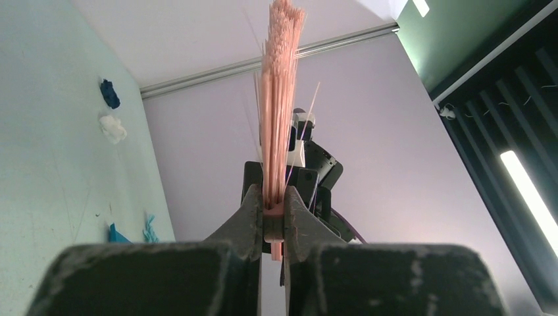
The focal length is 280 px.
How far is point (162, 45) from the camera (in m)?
0.762
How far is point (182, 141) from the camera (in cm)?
89.0
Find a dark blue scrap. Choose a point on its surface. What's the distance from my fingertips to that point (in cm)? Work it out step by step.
Where the fingertips would meet: at (277, 192), depth ≈ 14.9 cm
Dark blue scrap: at (107, 90), depth ≈ 59.1 cm
Forward = object depth − fingertip depth = 59.1 − 14.9 = 44.2 cm
Right of the fingertips ≈ -36.3 cm
Down from the fingertips ≈ -16.2 cm
Total distance = √(forward² + right² + down²) = √(44.2² + (-36.3)² + (-16.2)²) = 59.4 cm
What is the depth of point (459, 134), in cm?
231.9
